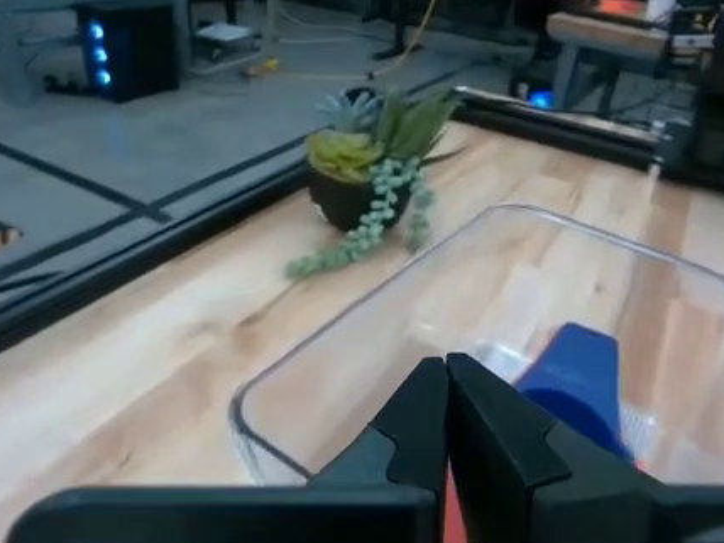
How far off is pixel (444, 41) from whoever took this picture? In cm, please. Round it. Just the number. 411
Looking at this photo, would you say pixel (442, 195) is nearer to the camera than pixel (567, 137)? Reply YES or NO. YES
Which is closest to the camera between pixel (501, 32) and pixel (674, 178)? pixel (674, 178)
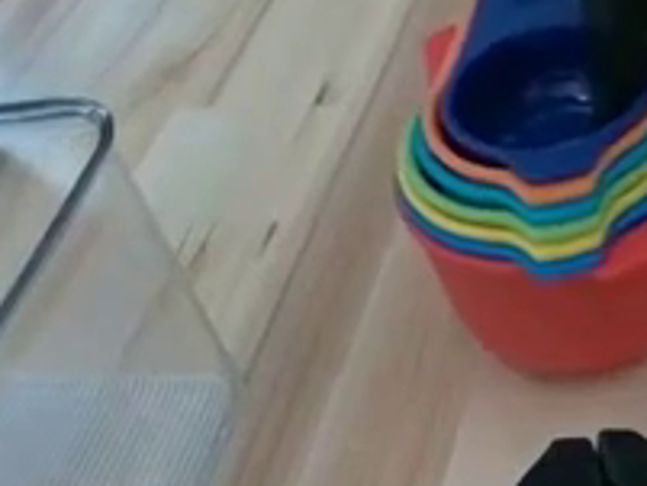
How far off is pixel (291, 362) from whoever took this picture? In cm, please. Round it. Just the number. 32
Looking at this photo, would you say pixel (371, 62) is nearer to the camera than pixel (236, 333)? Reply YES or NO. NO
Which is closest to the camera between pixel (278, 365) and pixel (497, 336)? pixel (497, 336)
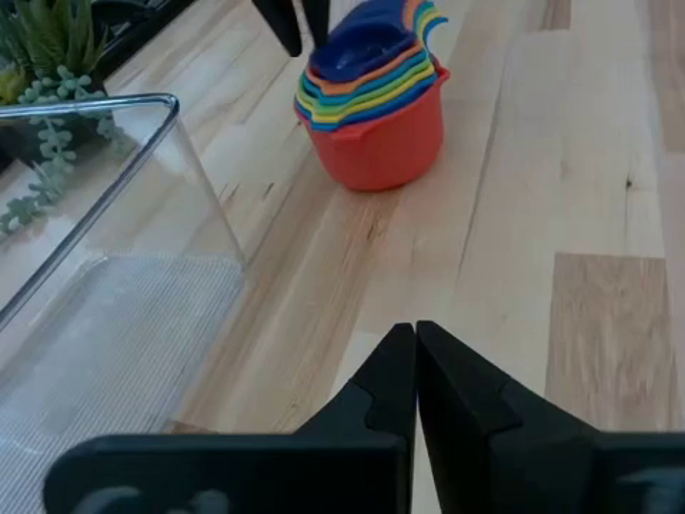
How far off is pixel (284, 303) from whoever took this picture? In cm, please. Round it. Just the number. 24
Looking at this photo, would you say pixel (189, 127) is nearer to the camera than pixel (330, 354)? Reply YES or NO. NO
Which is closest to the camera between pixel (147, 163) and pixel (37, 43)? pixel (147, 163)
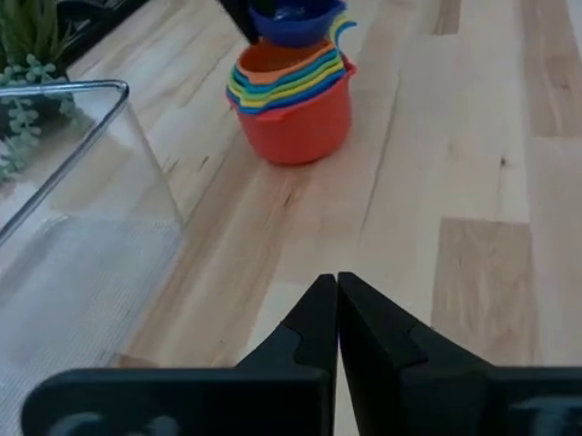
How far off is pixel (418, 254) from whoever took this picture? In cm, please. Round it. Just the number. 21
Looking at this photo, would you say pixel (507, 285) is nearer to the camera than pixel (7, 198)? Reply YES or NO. YES
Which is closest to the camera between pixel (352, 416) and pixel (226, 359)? pixel (352, 416)
